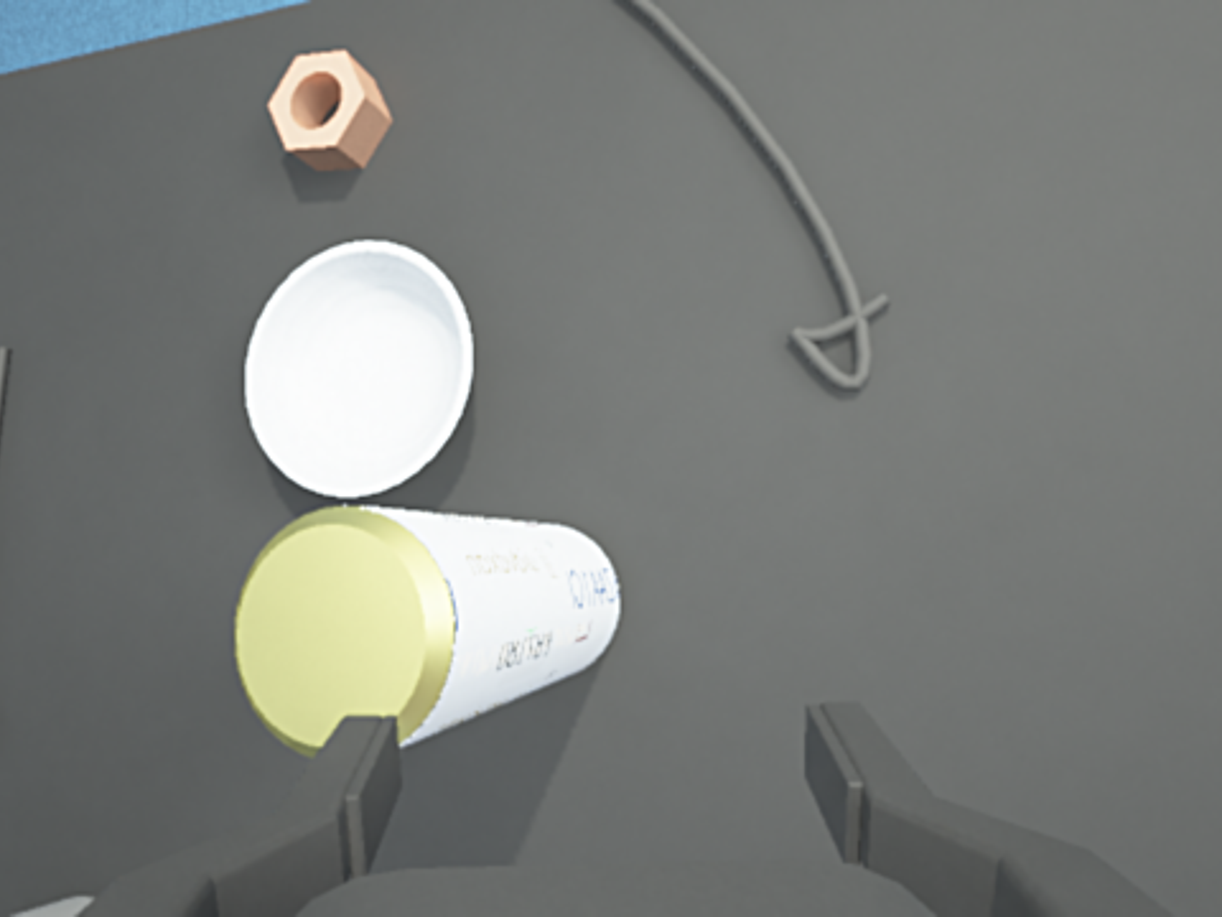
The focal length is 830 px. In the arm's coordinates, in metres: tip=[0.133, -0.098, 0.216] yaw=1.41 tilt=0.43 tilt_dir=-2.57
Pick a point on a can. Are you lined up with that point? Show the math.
Can: pixel (413, 620)
Where the gripper would land: (713, 659)
Error right in the picture ≈ -0.037 m
Error up in the picture ≈ 0.022 m
Picture right, in the arm's axes = (cos(yaw), sin(yaw)) = (cos(1.41), sin(1.41)) = (0.160, 0.987)
Picture up, in the arm's axes = (-sin(yaw), cos(yaw)) = (-0.987, 0.160)
Move = error right × picture right + error up × picture up = -0.037 × (0.160, 0.987) + 0.022 × (-0.987, 0.160) = (-0.028, -0.033) m
Target = tip + move = (0.133, -0.098) + (-0.028, -0.033) = (0.105, -0.131) m
Distance to move = √((-0.028)² + (-0.033)²) = 0.043 m
Lined up (within 0.02 m)? 0.043 ≥ 0.02, so no
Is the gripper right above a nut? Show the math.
Nut: pixel (316, 100)
Where the gripper would land: (713, 659)
Error right in the picture ≈ -0.153 m
Error up in the picture ≈ 0.225 m
Picture right, in the arm's axes = (cos(yaw), sin(yaw)) = (cos(1.41), sin(1.41)) = (0.160, 0.987)
Picture up, in the arm's axes = (-sin(yaw), cos(yaw)) = (-0.987, 0.160)
Move = error right × picture right + error up × picture up = -0.153 × (0.160, 0.987) + 0.225 × (-0.987, 0.160) = (-0.247, -0.115) m
Target = tip + move = (0.133, -0.098) + (-0.247, -0.115) = (-0.114, -0.213) m
Distance to move = √((-0.247)² + (-0.115)²) = 0.272 m
Lined up (within 0.02 m)? 0.272 ≥ 0.02, so no
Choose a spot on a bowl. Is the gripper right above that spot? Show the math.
Bowl: pixel (360, 368)
Where the gripper would land: (713, 659)
Error right in the picture ≈ -0.134 m
Error up in the picture ≈ 0.112 m
Picture right, in the arm's axes = (cos(yaw), sin(yaw)) = (cos(1.41), sin(1.41)) = (0.160, 0.987)
Picture up, in the arm's axes = (-sin(yaw), cos(yaw)) = (-0.987, 0.160)
Move = error right × picture right + error up × picture up = -0.134 × (0.160, 0.987) + 0.112 × (-0.987, 0.160) = (-0.132, -0.114) m
Target = tip + move = (0.133, -0.098) + (-0.132, -0.114) = (0.001, -0.212) m
Distance to move = √((-0.132)² + (-0.114)²) = 0.174 m
Lined up (within 0.02 m)? 0.174 ≥ 0.02, so no
